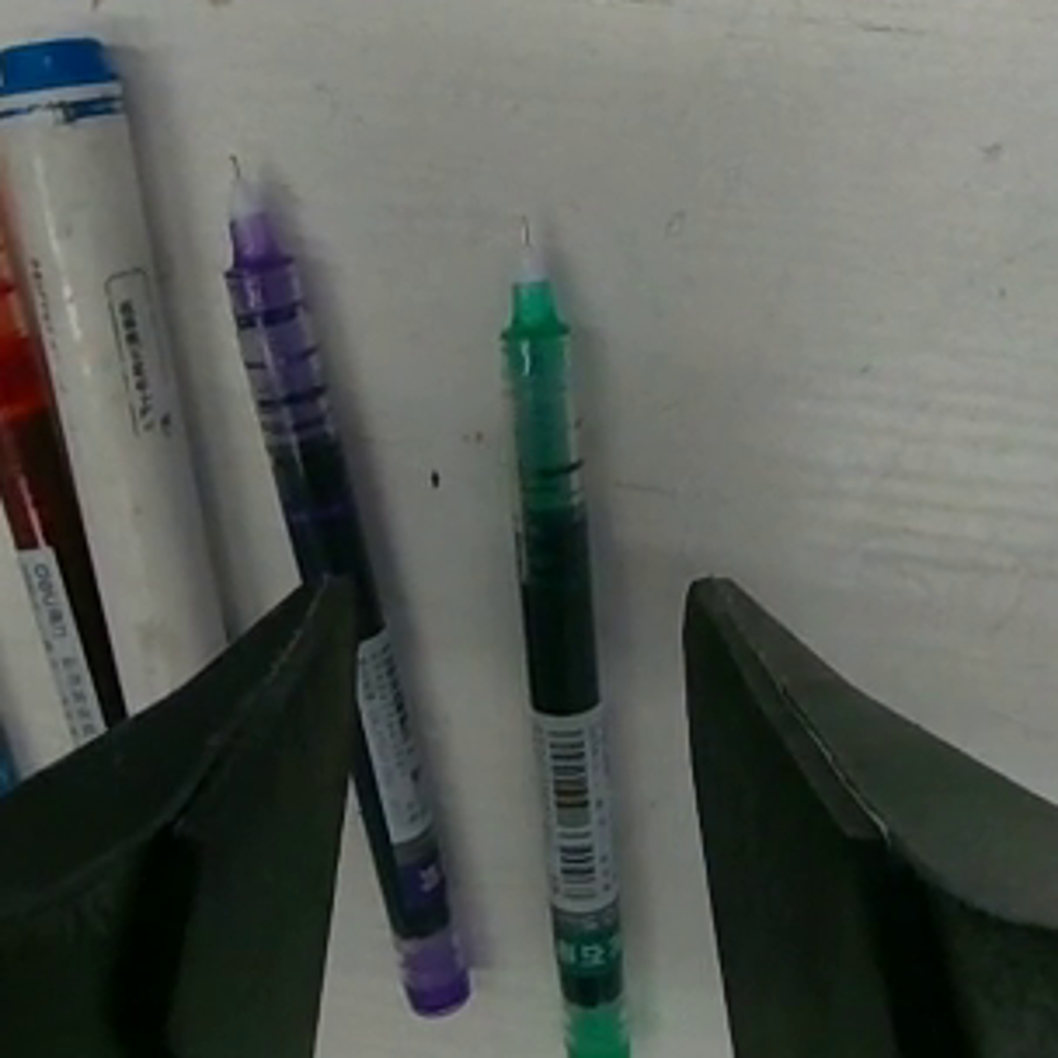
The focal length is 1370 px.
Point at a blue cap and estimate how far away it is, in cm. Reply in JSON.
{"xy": [40, 67], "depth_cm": 16.2}
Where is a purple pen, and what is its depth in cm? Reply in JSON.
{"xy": [280, 356], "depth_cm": 17.3}
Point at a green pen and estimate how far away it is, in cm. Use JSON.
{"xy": [537, 346], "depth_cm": 17.1}
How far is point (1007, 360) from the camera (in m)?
0.173
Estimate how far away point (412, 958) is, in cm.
19.3
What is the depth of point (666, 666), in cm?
18.6
